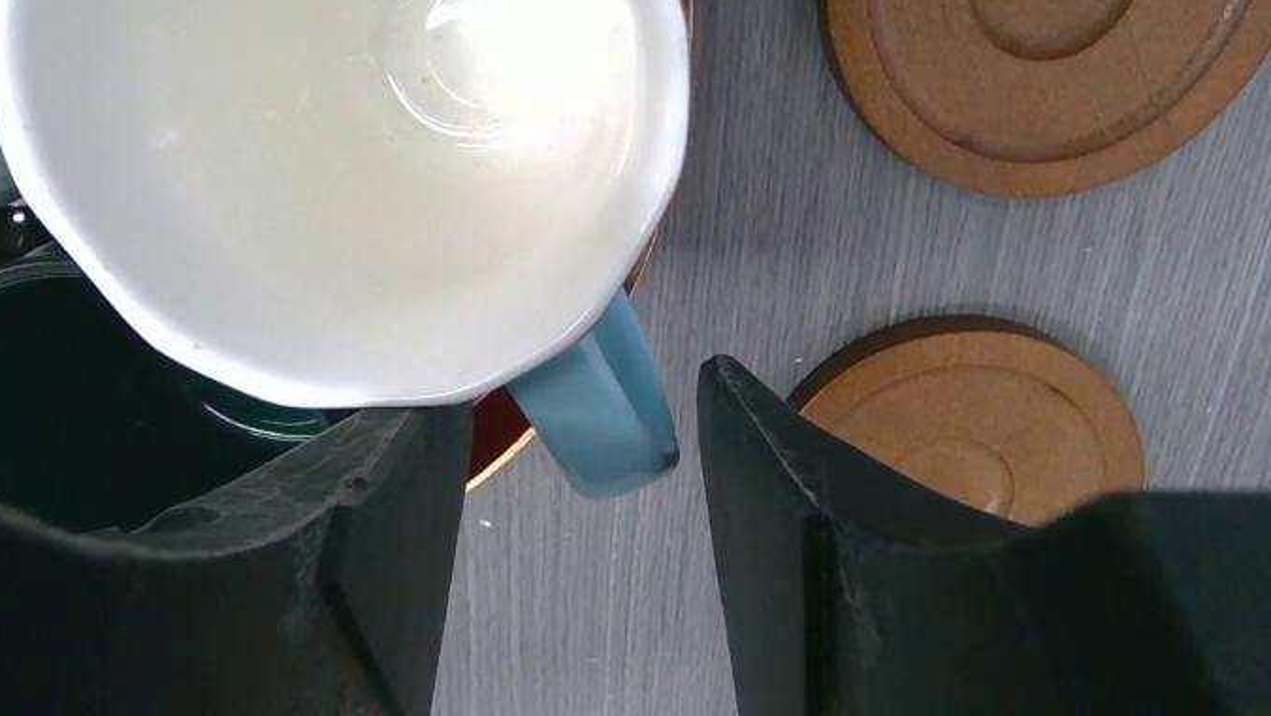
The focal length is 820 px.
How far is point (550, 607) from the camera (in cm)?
26.3
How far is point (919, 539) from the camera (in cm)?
6.8
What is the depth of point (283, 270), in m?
0.101
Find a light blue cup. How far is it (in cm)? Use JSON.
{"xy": [337, 95], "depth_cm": 9.3}
